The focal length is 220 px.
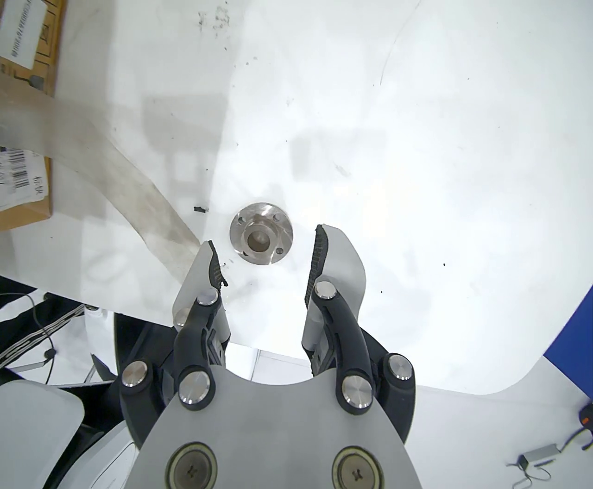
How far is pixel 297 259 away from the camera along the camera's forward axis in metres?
0.205

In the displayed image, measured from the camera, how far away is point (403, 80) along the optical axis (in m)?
0.153

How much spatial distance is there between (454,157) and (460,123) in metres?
0.025

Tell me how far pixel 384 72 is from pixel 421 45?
0.105ft

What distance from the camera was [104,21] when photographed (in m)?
0.155

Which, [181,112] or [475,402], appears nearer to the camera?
[181,112]

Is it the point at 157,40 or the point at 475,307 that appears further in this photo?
the point at 475,307

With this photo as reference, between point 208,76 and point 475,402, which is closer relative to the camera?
point 208,76

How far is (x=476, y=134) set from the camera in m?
0.159

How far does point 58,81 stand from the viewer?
169 millimetres

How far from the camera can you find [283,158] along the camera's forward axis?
0.179m

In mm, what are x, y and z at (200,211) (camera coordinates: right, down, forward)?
(-69, -26, 198)

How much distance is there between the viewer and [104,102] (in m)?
0.175

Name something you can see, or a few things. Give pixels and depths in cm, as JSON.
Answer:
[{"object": "flange", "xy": [260, 232], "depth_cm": 19.2}]

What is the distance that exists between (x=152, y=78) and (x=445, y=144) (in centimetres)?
23.4

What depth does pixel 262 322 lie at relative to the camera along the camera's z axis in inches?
9.15

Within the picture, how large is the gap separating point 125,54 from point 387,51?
7.73 inches

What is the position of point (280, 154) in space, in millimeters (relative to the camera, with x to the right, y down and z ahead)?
(0, -69, 179)
